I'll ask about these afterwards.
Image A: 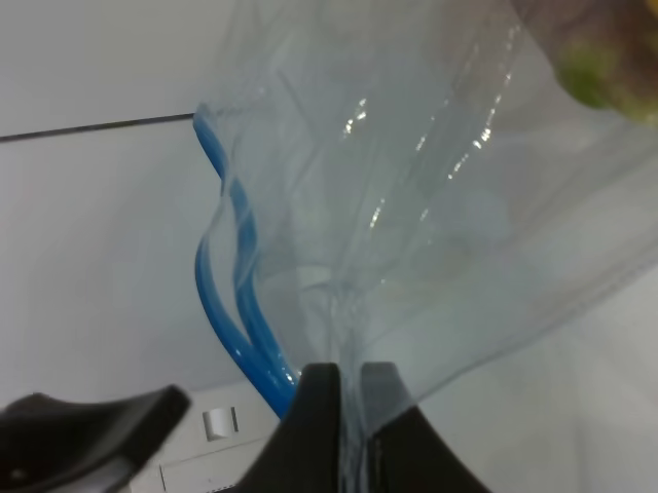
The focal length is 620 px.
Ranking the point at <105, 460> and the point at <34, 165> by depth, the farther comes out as the point at <34, 165>.
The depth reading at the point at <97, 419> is 0.097 metres.
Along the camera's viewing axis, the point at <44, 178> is 0.636 metres out.
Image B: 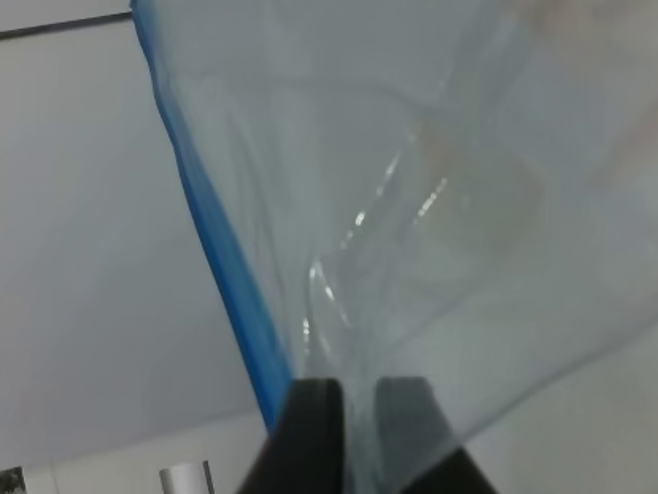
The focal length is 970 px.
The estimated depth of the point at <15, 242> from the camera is 0.734 metres.
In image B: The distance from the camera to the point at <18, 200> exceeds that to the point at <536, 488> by 0.276 metres.
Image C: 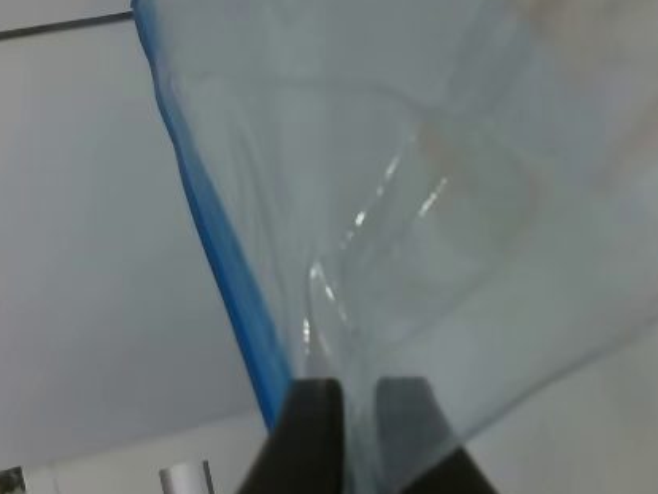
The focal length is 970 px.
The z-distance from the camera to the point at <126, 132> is 0.715 metres.
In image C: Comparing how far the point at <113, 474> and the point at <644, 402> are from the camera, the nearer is the point at <644, 402>.
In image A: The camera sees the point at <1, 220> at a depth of 0.630 metres.
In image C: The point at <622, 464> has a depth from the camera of 0.364 metres.
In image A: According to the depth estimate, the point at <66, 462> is 0.085 metres from the camera.
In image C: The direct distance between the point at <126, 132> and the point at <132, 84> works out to 0.037 metres.
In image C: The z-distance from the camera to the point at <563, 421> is 0.401 metres.
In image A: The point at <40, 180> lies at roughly 0.634 metres from the camera.
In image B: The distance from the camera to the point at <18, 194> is 0.715 metres.
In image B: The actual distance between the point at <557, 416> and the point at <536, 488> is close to 0.053 metres.
